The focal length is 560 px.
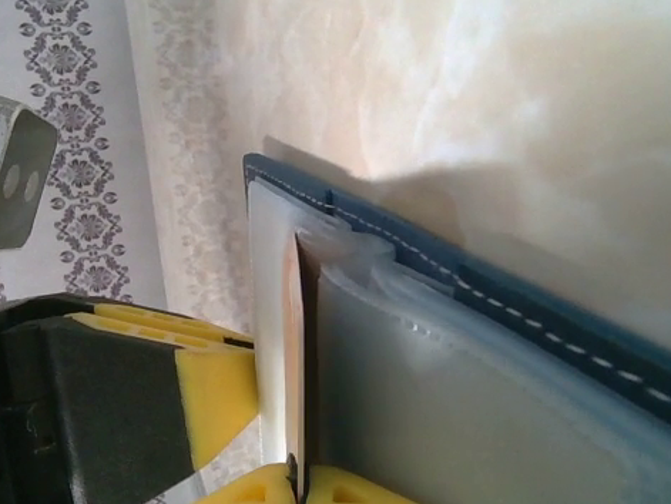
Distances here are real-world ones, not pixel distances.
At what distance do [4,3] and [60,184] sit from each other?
186 millimetres

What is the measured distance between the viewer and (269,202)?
0.14 meters

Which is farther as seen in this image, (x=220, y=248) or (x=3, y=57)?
(x=3, y=57)

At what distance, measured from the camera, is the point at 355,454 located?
0.349 ft

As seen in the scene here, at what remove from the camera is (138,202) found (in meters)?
0.63

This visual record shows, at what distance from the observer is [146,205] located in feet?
2.08

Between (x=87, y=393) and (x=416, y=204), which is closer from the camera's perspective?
(x=416, y=204)

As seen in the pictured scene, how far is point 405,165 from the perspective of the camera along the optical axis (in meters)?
0.09

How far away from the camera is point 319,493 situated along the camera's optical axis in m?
0.08

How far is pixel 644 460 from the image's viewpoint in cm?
5.4

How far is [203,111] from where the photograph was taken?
0.807 ft

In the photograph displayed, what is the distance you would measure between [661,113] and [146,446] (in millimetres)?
140

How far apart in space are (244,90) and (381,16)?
0.09 metres

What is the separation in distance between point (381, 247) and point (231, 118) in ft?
0.39

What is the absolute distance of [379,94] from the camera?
9.7cm

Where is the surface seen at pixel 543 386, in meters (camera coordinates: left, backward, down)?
(-0.024, -0.065, 0.016)

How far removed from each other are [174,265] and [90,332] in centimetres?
31.9

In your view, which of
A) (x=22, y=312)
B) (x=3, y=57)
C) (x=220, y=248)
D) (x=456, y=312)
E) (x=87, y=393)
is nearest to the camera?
(x=456, y=312)

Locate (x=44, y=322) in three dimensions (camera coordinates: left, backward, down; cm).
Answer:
(8.0, -14.9, 1.9)

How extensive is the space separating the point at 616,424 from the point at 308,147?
9.2 centimetres

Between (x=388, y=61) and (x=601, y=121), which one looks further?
(x=388, y=61)

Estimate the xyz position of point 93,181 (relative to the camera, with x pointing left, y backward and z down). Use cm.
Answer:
(26.9, -61.1, -7.8)

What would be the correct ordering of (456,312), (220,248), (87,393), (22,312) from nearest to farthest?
(456,312), (87,393), (22,312), (220,248)
